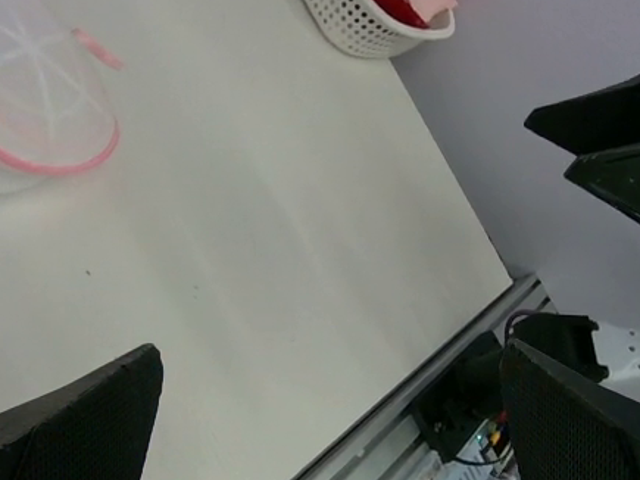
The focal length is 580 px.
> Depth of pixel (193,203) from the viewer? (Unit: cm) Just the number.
49.1
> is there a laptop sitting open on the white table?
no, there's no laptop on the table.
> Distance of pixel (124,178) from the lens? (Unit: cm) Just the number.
45.6
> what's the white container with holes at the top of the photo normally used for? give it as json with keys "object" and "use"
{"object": "basket", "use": "holding and storing small items"}
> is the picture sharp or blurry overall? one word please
blurry
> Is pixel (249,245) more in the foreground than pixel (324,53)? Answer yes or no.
yes
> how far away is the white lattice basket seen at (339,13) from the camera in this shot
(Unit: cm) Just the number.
71.1
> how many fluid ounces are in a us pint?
there are 16 us fluid ounces in a us pint.
